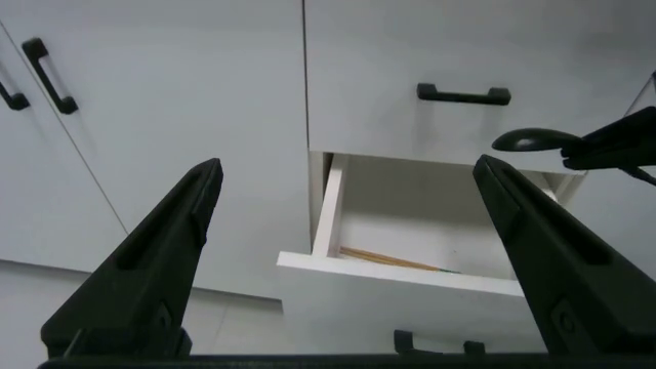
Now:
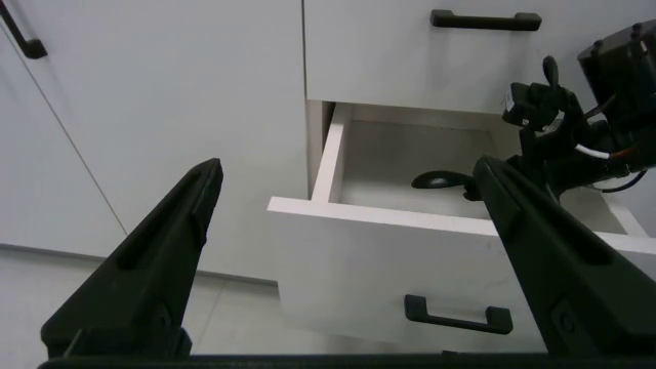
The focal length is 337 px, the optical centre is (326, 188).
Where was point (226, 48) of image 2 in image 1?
[237, 108]
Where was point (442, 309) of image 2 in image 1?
[426, 342]
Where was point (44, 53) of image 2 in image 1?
[75, 108]
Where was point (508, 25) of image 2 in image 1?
[483, 99]
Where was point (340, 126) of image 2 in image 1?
[339, 171]
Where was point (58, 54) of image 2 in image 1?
[87, 109]
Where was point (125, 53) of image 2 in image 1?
[147, 110]
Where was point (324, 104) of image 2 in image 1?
[324, 154]
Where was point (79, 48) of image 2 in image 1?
[106, 105]
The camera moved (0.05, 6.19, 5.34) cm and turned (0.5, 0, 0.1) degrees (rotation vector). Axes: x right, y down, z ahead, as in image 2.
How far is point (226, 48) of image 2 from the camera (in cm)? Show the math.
Match in image 1: (237, 108)
Lens distortion: small
Without the rotation = (237, 108) rotated by (-0.5, 0, -0.1) degrees = (237, 111)
Parallax in y = 111 - 48 = 63 px
Pixels from centre = 111 - 188 = -77 px
Depth = (focal length · move down - pixels from centre · move ahead) / parallax = (337 · 6.19 - (-77) · 5.34) / 63 = (2086.03 - (-411.18)) / 63 = 2497.21 / 63 = 39.6 cm
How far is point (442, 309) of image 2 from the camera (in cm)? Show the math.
Match in image 1: (426, 342)
Lens distortion: small
Without the rotation = (426, 342) rotated by (-0.5, 0, -0.1) degrees = (427, 345)
Parallax in y = 345 - 309 = 36 px
Pixels from centre = 345 - 188 = 157 px
Depth = (focal length · move down - pixels from centre · move ahead) / parallax = (337 · 6.19 - 157 · 5.34) / 36 = (2086.03 - 838.38) / 36 = 1247.65 / 36 = 34.7 cm
